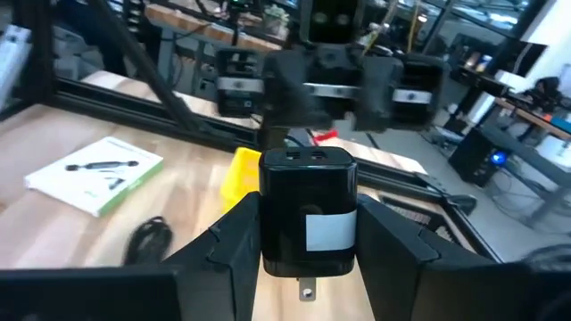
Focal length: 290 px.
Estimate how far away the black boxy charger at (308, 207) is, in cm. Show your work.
Physical size ≈ 4.4 cm
Endpoints: (308, 147), (308, 276)
Size in the image = 276 − 147 = 129 px
Distance from the camera = focal length × physical size / size in the image = 290 × 4.4 / 129 = 9.9 cm
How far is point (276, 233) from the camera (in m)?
0.094
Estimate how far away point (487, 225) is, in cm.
240.9
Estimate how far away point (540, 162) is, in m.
2.723
